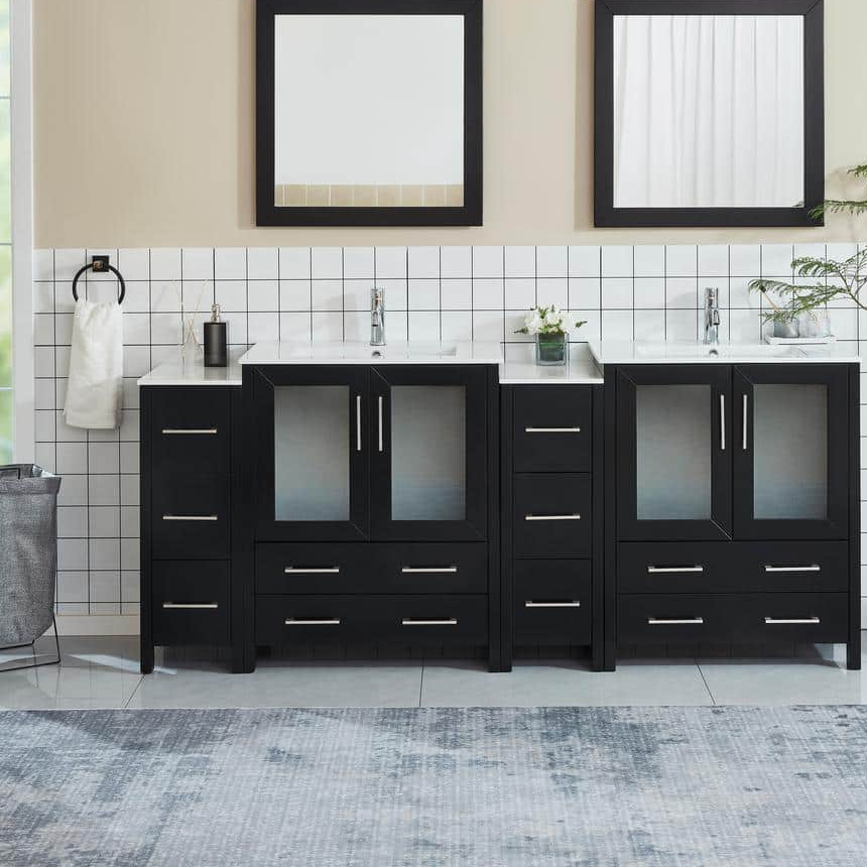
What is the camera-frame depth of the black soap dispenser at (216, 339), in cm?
350.2
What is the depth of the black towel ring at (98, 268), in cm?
357.2
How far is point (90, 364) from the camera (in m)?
3.545
